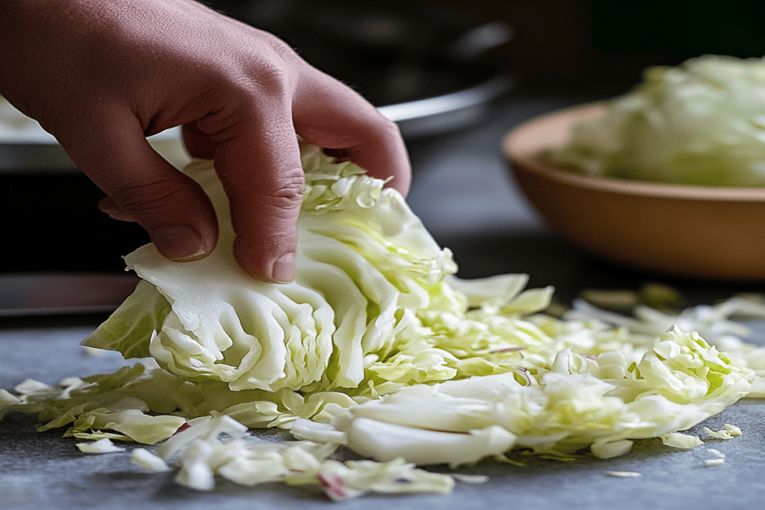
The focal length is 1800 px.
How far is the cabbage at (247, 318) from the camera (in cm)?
59.1
